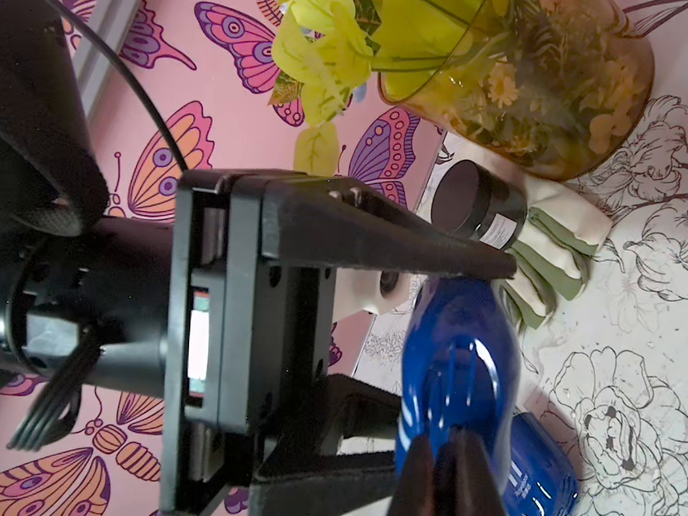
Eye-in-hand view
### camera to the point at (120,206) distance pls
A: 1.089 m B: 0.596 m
B: 0.596 m

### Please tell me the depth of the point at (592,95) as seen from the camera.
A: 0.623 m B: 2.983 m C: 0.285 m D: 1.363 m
C: 0.285 m

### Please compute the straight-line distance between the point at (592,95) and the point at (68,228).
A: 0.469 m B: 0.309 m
B: 0.309 m

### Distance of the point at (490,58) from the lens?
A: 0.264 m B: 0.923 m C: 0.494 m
A: 0.264 m

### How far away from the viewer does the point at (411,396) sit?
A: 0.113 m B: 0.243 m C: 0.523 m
A: 0.113 m

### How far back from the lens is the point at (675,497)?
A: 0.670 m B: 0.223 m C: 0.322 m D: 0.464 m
B: 0.223 m

